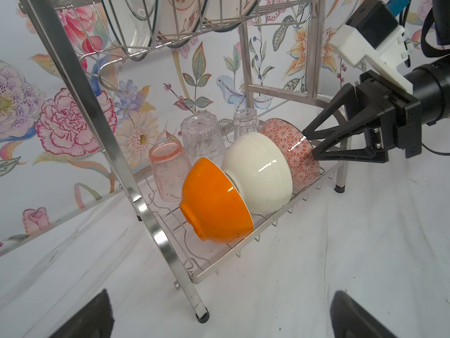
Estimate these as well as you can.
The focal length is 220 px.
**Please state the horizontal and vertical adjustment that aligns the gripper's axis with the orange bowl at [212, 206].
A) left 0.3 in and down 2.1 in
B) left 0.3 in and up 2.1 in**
A

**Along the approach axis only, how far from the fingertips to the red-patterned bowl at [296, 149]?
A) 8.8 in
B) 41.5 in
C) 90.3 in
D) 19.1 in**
A

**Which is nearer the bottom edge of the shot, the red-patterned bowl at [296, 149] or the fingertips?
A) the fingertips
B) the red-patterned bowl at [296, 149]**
A

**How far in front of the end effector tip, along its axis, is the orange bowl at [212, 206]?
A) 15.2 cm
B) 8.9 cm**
A

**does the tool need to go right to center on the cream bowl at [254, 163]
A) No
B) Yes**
B

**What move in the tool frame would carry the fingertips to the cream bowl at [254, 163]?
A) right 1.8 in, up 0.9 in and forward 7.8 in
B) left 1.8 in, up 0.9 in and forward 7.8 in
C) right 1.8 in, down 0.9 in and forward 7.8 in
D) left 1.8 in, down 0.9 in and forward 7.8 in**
C

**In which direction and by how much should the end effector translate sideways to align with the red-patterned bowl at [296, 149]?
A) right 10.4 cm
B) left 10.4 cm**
A

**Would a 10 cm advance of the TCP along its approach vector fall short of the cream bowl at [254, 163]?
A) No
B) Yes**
B

